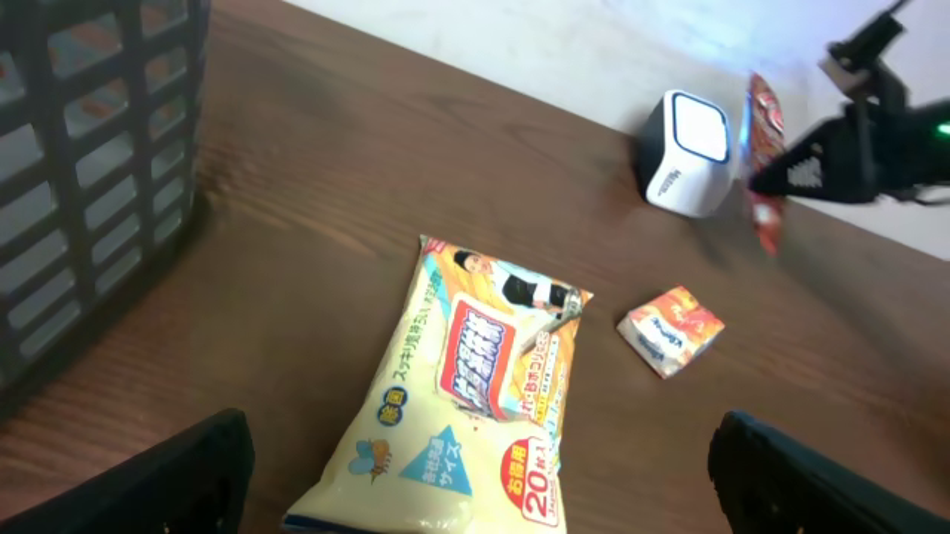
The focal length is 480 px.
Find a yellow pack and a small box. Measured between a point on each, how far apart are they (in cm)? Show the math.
Yellow pack: pixel (475, 387), depth ≈ 25.3 cm
Small box: pixel (671, 330), depth ≈ 36.2 cm
Difference across the image ≈ 14.8 cm
Depth difference = 36.2 − 25.3 = 10.9 cm
Total distance = √(difference across the image² + depth difference²) = √(14.8² + 10.9²) = 18.4 cm
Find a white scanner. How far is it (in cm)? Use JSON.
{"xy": [690, 137], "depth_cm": 50.5}
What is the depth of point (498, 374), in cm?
27.2
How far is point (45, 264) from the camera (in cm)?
17.1
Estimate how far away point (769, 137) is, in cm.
43.1
